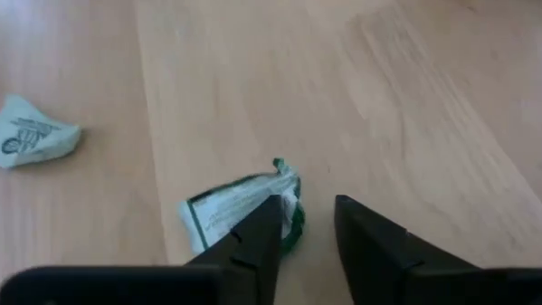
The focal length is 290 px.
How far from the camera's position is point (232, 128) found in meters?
0.133

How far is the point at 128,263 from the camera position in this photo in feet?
0.370

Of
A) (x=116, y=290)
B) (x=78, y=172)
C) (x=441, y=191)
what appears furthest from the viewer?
(x=78, y=172)

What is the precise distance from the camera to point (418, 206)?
0.358ft

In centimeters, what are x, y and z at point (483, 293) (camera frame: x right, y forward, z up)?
(2.8, 3.7, -1.9)

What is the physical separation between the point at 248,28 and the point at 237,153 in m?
0.075

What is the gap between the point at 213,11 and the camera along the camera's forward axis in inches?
6.61

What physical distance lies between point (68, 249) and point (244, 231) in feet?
0.290

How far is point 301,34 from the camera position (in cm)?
15.3

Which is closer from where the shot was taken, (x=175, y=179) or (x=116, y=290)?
(x=116, y=290)

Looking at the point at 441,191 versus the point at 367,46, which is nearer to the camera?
the point at 441,191

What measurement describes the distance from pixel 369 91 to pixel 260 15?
76 millimetres

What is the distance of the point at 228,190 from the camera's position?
11.9 cm

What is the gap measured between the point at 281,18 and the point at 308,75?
0.042m

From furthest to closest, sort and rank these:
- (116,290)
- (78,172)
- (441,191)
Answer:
1. (78,172)
2. (441,191)
3. (116,290)

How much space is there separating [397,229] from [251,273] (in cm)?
4.2

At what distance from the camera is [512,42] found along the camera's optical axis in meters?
0.136

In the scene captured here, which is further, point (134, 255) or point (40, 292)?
point (134, 255)

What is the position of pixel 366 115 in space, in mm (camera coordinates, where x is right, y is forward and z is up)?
(42, 128, 16)

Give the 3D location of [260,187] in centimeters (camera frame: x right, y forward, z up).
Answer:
(-0.4, 11.6, -1.4)

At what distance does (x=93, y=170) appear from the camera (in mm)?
132

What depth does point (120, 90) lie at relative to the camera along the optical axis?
150 millimetres
